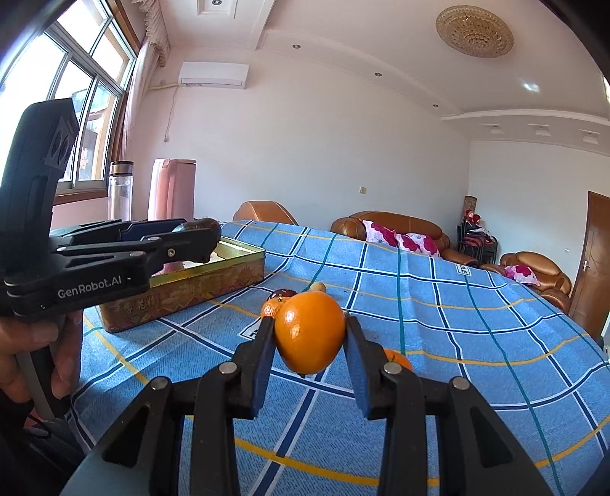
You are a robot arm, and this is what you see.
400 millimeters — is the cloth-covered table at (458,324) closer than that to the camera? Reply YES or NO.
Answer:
YES
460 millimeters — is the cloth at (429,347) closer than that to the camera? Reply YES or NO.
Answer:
YES
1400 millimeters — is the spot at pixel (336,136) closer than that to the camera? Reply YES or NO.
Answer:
NO
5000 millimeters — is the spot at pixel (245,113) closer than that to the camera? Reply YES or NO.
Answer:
YES
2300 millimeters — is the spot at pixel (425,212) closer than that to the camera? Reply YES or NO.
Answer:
NO
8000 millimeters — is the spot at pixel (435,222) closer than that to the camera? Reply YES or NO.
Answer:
YES
